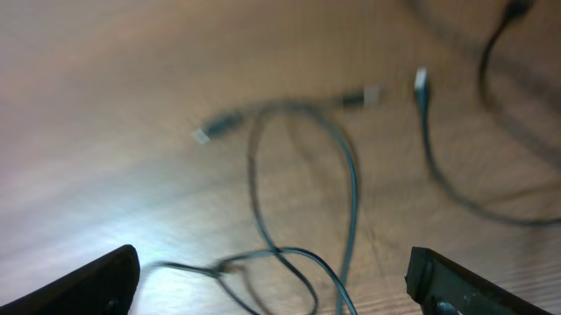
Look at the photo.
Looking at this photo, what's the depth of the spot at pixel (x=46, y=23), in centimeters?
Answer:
Approx. 34.9 centimeters.
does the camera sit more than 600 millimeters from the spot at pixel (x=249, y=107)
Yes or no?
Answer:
No.
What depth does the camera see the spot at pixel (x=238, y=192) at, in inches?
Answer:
Approx. 9.8 inches.
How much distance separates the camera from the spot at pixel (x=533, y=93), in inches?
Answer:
Approx. 8.5 inches.
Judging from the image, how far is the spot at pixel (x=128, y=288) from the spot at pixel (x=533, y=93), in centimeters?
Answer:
Approx. 28.7 centimeters.
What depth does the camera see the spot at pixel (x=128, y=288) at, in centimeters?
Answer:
Approx. 8.8 centimeters.
